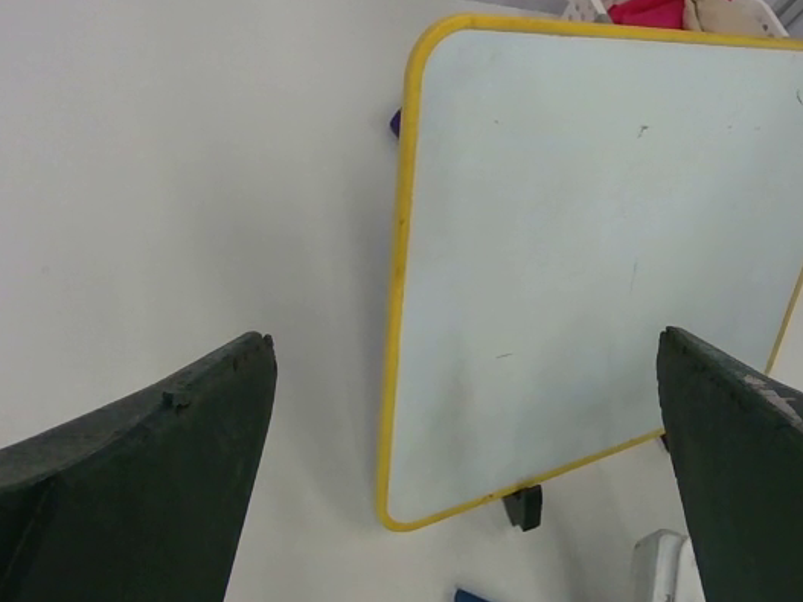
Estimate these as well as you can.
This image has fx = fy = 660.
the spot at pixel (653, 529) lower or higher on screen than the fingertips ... Lower.
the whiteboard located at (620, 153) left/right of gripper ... Right.
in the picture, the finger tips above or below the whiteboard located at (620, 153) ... Below.
